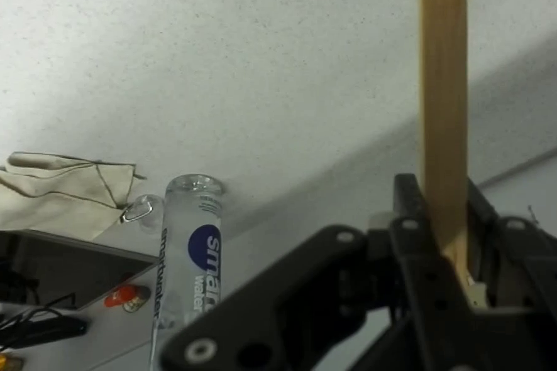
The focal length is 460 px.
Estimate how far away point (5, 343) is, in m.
0.952
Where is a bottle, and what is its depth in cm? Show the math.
Pixel: (191, 263)
Opposite edges: (159, 270), (221, 276)
Size in the image = √((221 - 159)² + (276 - 270)²) = 62 px
Actual size ≈ 7.0 cm
Depth = focal length × actual size / size in the image = 460 × 7.0 / 62 = 51.9 cm
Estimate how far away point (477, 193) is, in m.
0.150
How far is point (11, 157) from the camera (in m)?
0.527
